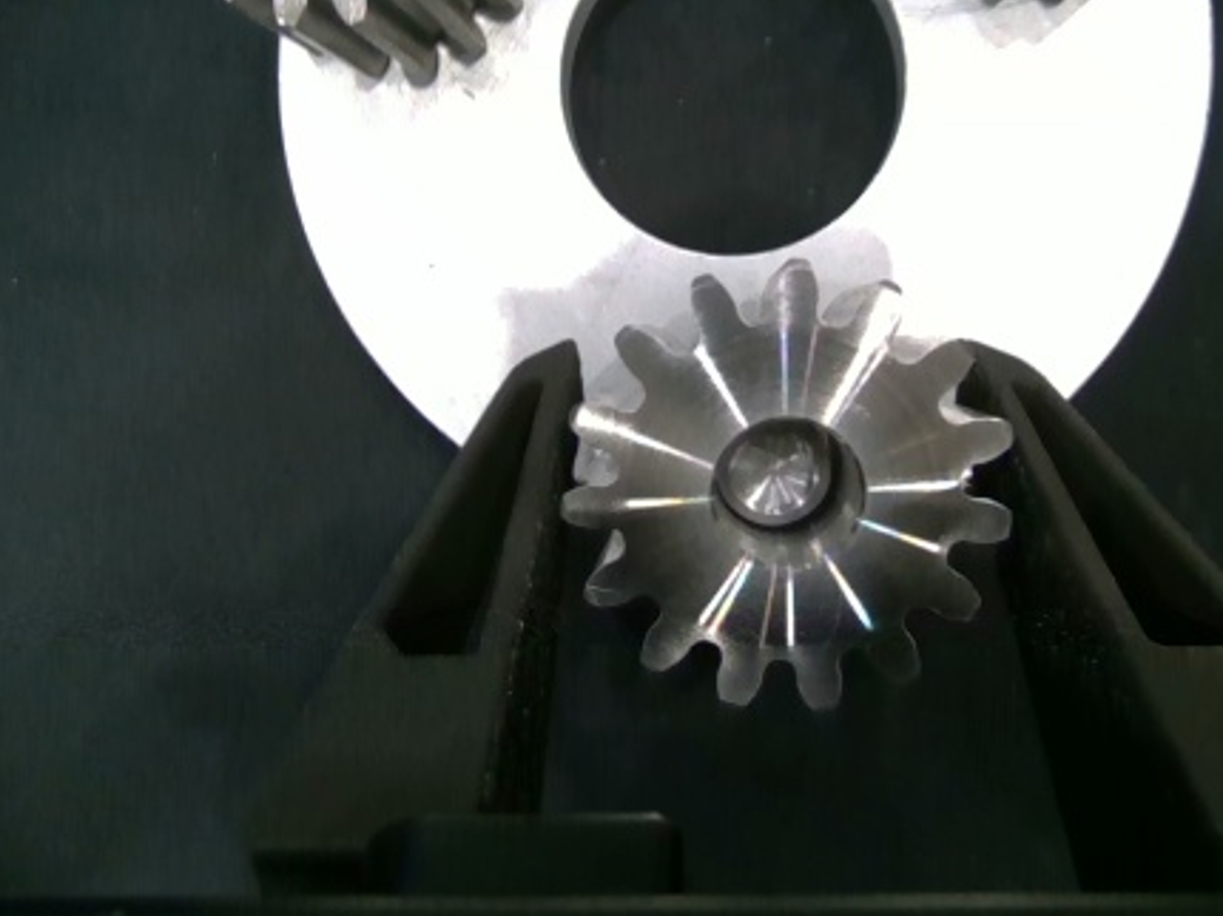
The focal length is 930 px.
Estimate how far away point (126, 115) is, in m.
0.147
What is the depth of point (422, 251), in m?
0.136
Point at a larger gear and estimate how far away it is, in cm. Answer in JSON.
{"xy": [775, 487], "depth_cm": 10.1}
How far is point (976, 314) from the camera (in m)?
0.130
